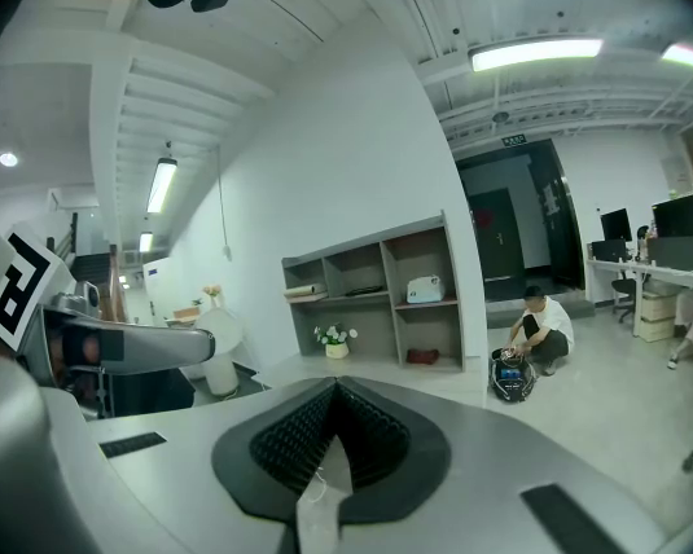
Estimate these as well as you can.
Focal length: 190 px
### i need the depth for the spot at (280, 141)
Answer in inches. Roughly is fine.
45

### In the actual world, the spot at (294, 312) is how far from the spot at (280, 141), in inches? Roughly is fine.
45

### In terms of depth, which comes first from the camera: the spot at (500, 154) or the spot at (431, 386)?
spot at (431, 386)

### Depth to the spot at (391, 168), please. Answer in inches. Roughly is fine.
32

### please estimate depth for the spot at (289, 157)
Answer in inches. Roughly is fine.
44

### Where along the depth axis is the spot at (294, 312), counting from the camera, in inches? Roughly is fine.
43

